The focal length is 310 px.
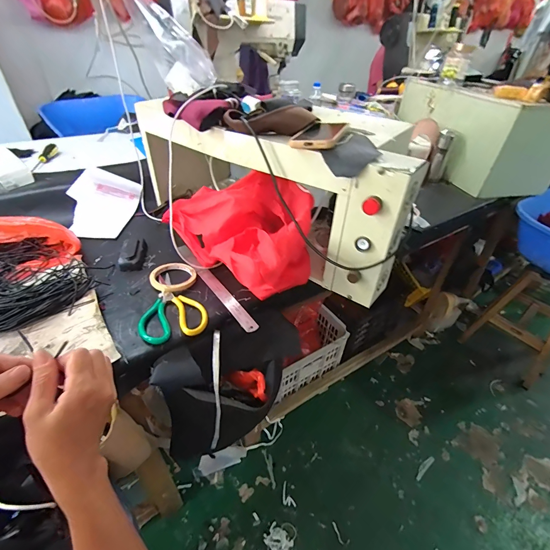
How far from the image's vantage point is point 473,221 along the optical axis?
3.417 ft

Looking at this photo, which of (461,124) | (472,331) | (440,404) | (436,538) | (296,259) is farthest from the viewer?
(472,331)

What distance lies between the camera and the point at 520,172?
3.327ft

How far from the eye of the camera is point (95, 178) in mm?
845

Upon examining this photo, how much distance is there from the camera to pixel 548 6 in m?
1.678

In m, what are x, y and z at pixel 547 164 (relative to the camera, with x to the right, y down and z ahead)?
(0.907, -0.368, 1.020)

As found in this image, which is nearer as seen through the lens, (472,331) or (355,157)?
(355,157)

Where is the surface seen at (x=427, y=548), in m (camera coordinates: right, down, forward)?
(0.430, 0.769, 0.864)

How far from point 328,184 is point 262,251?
0.539 feet

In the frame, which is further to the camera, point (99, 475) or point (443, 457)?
point (443, 457)

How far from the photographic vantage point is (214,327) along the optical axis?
591mm

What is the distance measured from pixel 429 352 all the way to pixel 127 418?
1.300 meters

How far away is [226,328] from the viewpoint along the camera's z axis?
0.605 metres

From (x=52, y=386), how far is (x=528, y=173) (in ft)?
4.470

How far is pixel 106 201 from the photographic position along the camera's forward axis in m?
0.878

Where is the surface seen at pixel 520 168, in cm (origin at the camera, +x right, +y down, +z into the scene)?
(80.4, -34.8, 100.5)

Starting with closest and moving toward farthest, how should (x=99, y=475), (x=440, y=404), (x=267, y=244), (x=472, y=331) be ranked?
(x=99, y=475), (x=267, y=244), (x=440, y=404), (x=472, y=331)

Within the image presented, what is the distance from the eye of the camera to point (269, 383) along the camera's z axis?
1.977 ft

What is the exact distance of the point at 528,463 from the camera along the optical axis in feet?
3.435

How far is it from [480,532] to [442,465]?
0.178 meters

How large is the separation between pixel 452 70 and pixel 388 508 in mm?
1443

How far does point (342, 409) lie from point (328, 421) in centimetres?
7.7
